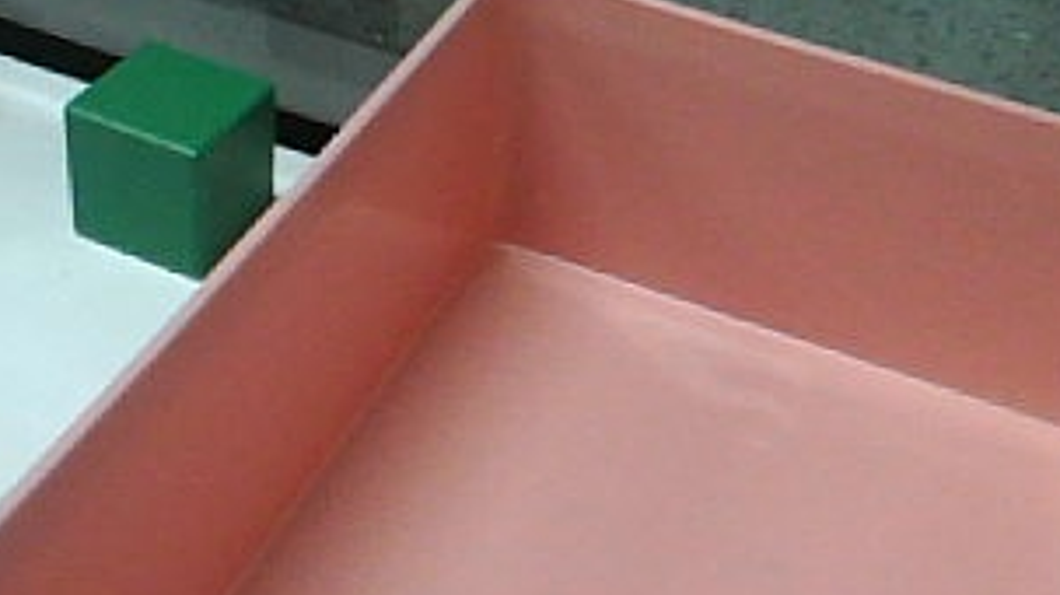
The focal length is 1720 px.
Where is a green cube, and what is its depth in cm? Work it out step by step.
Pixel: (169, 141)
Endpoints: (135, 253), (199, 61)
Size in the image = sqrt((199 - 135)^2 + (253 - 61)^2) = 202 px
Actual size: about 6.5 cm
Distance from the camera = focal length * actual size / size in the image = 1720 * 6.5 / 202 = 55.3 cm
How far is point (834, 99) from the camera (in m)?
0.500
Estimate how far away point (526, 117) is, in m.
0.543
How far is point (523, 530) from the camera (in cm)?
48.0
